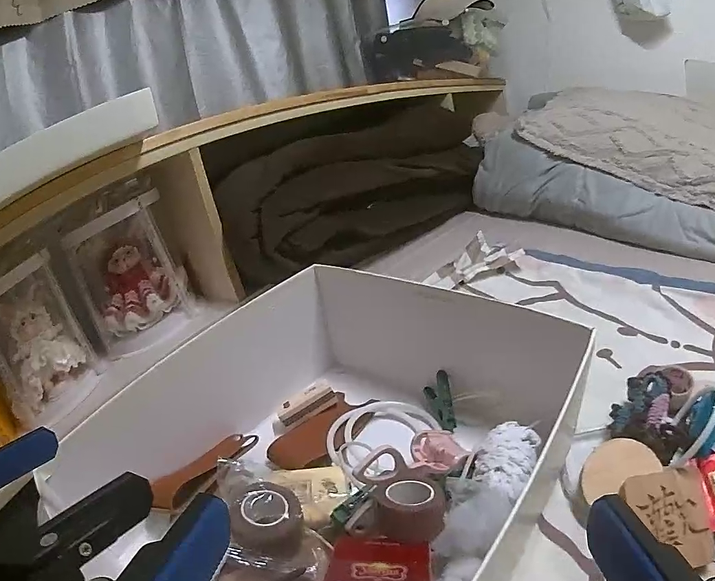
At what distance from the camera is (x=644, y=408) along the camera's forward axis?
272 mm

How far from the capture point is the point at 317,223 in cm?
61.1

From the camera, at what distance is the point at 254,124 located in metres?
0.61

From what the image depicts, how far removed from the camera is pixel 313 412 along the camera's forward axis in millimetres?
366

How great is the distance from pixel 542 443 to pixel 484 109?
1154 mm

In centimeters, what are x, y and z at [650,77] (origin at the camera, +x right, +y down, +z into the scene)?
(75.6, -64.5, 86.5)

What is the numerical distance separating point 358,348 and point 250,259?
25.1 cm

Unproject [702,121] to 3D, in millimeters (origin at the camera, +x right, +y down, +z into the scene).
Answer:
(750, -446, 683)

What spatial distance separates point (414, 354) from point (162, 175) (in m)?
0.48

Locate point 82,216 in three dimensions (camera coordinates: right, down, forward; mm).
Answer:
(-392, -125, 512)

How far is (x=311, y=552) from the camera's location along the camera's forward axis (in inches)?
8.60

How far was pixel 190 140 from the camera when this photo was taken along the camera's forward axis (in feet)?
1.76

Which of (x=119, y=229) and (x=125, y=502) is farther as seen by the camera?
(x=119, y=229)

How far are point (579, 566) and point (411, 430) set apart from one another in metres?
0.18

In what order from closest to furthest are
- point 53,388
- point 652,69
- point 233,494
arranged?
point 233,494 → point 53,388 → point 652,69

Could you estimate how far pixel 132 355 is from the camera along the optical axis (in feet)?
1.89

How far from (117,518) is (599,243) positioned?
0.82 m

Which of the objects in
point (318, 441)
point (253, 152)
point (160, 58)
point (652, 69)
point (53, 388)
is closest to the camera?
point (318, 441)

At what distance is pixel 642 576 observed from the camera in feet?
0.19

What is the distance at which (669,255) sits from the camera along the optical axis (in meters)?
0.63

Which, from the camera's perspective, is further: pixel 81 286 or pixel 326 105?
pixel 326 105

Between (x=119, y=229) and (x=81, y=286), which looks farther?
(x=119, y=229)

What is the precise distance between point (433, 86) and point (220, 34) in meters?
0.51
